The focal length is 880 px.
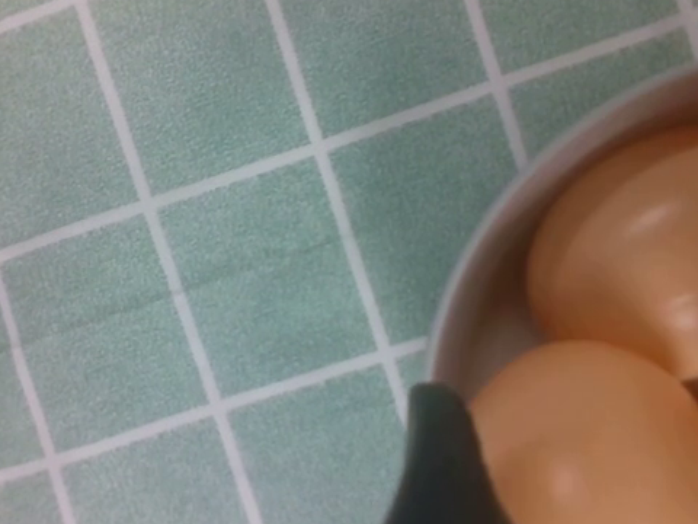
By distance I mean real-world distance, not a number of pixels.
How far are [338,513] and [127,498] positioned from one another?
0.05 metres

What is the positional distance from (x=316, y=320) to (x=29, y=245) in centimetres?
7.1

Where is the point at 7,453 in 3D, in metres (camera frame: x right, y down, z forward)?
(-0.082, 0.046, 0.206)

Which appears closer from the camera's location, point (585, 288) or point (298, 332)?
point (585, 288)

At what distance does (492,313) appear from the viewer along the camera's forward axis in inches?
7.63

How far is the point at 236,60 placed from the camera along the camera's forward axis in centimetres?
20.1

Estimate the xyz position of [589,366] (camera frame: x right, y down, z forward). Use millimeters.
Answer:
(40, 18, 151)

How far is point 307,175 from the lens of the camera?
0.658 feet

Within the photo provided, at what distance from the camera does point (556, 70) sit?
196mm

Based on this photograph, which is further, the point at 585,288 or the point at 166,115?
the point at 166,115

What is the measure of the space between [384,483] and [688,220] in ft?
0.29

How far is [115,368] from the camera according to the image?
20.4cm

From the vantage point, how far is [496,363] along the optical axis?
0.640 feet

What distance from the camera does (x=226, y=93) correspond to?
0.20 meters

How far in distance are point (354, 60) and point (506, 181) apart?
0.143 feet

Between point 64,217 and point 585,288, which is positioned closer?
point 585,288

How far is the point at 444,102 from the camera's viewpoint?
19.8 cm
